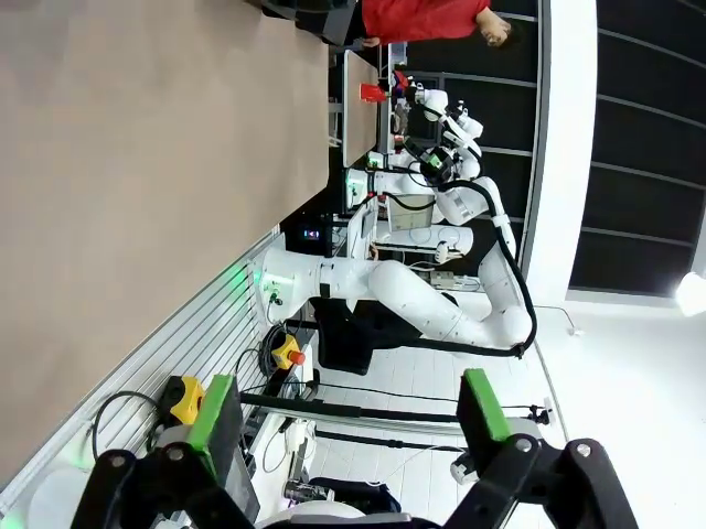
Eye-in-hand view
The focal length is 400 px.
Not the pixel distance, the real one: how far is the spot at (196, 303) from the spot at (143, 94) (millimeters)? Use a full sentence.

The distance from the spot at (196, 303) to the spot at (143, 94) is 475 millimeters.

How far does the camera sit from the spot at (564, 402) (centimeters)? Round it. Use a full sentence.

Looking through the camera, the spot at (564, 402) is about 294 centimeters away.

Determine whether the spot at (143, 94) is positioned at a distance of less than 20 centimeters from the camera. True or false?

false

